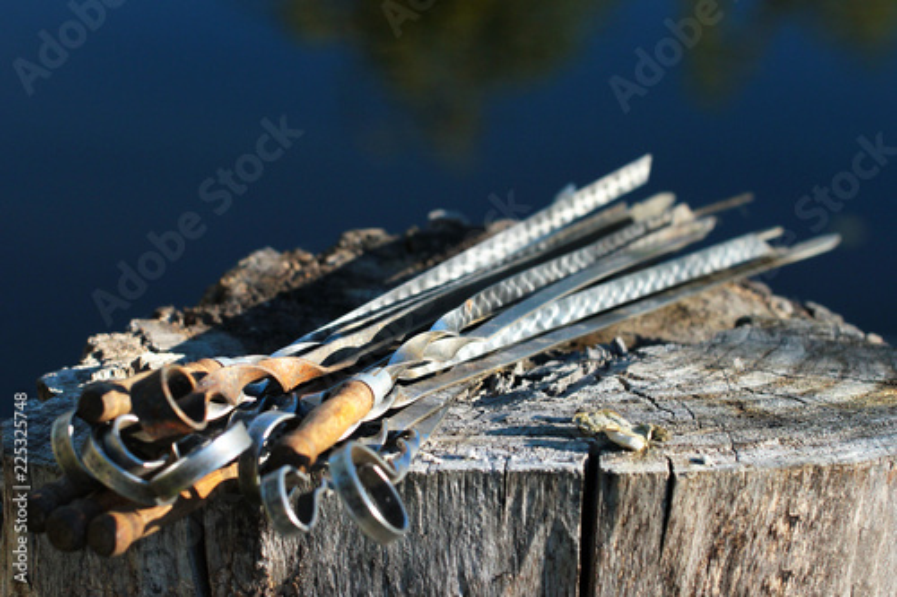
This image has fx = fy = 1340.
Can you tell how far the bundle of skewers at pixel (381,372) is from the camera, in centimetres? 72 centimetres.
